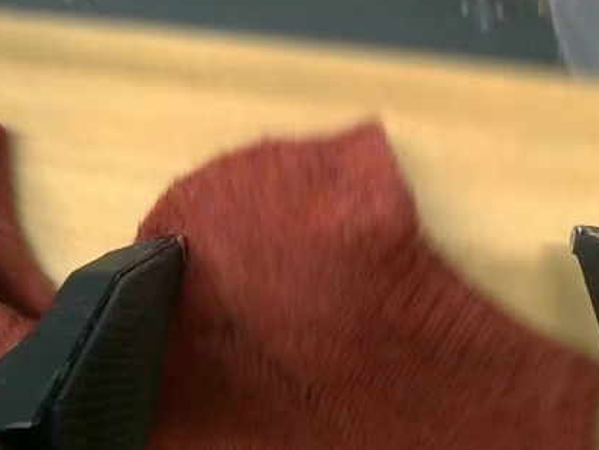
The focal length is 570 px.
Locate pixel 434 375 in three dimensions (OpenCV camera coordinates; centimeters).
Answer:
(2.2, 2.5, 9.4)

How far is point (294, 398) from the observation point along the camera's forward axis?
0.306 feet

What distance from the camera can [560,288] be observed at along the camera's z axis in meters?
0.104

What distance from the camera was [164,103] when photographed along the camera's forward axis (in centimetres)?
12.3

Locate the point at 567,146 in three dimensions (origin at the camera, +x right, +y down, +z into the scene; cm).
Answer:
(6.0, -1.7, 12.1)

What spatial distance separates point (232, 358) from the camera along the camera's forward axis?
9.5cm

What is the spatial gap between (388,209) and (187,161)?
0.152ft

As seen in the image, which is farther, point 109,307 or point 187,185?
point 187,185

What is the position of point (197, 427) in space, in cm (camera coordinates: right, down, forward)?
(-1.6, 3.2, 9.3)

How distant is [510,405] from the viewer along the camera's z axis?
93 millimetres

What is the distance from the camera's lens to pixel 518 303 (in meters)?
0.104

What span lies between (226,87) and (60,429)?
81 millimetres

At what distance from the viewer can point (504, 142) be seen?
4.73 inches

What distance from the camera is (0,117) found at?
0.121 meters

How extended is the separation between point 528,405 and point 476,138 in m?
0.056

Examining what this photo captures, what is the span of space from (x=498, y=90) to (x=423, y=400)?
0.234 feet

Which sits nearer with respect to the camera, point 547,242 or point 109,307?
point 109,307

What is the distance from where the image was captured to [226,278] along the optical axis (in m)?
0.097

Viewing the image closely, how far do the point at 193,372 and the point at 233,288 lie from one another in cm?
1.5

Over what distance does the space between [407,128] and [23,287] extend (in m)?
0.082
